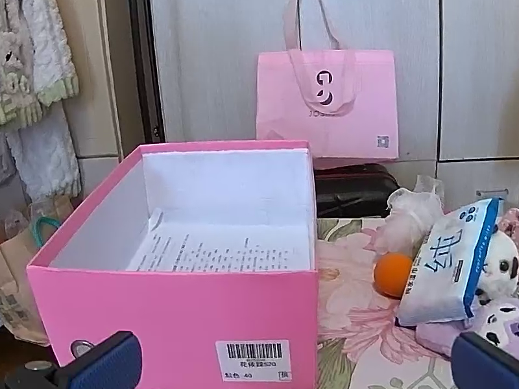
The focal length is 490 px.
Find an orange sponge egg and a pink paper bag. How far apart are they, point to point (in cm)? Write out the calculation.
Orange sponge egg: pixel (392, 269), depth ≈ 44.9 cm
Pink paper bag: pixel (335, 99), depth ≈ 106.2 cm
Gap in the image plane ≈ 32.1 cm
Depth gap = 106.2 - 44.9 = 61.3 cm
Distance = sqrt(gap in the image plane^2 + depth gap^2) = sqrt(32.1^2 + 61.3^2) = 69.2 cm
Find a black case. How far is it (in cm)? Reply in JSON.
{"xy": [356, 190], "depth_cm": 106.3}
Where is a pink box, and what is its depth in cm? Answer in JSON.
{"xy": [190, 251], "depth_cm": 54.5}
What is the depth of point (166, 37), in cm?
109.3
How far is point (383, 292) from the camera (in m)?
0.466
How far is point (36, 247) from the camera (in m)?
1.097
